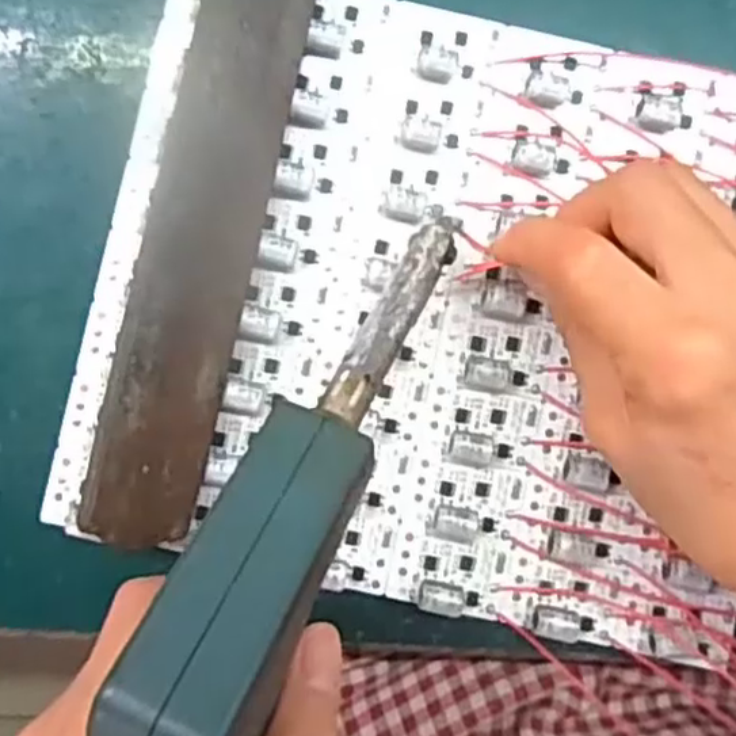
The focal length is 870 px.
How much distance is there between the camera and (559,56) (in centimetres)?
29.7

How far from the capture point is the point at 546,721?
1.165 ft

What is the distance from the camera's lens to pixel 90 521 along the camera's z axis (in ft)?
0.896

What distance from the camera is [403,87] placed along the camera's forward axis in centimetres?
29.5

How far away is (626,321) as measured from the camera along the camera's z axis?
0.759ft

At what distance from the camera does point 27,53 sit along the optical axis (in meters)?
0.285

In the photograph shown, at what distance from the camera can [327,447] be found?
207 mm

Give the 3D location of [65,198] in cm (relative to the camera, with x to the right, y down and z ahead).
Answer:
(-10.5, -6.0, 29.0)

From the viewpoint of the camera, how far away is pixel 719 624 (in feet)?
1.036

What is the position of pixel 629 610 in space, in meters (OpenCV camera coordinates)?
(0.089, 0.080, 0.315)

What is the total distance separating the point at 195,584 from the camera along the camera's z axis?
0.607 feet

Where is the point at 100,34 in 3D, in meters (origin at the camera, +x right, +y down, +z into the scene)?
(-0.094, -0.118, 0.287)
